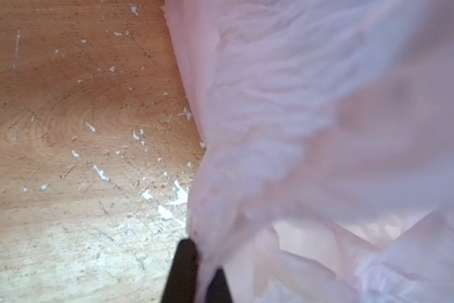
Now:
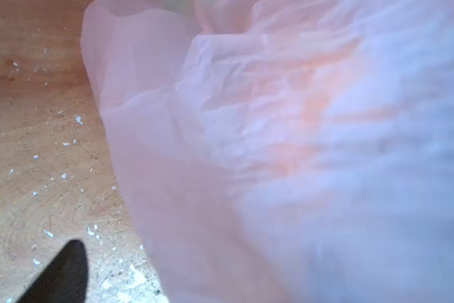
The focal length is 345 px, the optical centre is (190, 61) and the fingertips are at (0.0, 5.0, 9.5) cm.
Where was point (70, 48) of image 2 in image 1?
out of view
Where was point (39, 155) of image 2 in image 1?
[87, 41]
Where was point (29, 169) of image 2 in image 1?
[75, 53]
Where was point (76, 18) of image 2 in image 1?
out of view
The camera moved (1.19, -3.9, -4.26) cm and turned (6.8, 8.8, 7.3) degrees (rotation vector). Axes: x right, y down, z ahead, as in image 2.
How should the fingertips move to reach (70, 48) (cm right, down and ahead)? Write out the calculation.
Same point in image 1: out of view, so can't triangulate
Depth ≈ 26.5 cm
Right of the camera = (x - centre x) × depth / focal length = (70 - 190) × 26.5 / 345 = -9.2 cm
Down from the camera = (y - centre y) × depth / focal length = (48 - 61) × 26.5 / 345 = -1.0 cm
From the fingertips = (right, down, depth) - fingertips = (-9.2, -1.0, 26.5) - (0.0, 5.0, 9.5) = (-9.2, -6.0, 17.0) cm
Between the fingers? no
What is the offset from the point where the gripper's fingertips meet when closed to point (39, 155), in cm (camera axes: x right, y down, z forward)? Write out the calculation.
Same point in image 1: (87, 41)
Lens distortion: small, but non-square pixels can throw off triangulation
Depth ≈ 24.1 cm
Right of the camera ≈ -10.6 cm
Down from the camera ≈ 6.2 cm
From the fingertips = (right, down, depth) - fingertips = (-10.6, 6.2, 24.1) - (0.0, 5.0, 9.5) = (-10.6, 1.2, 14.6) cm
Between the fingers? no
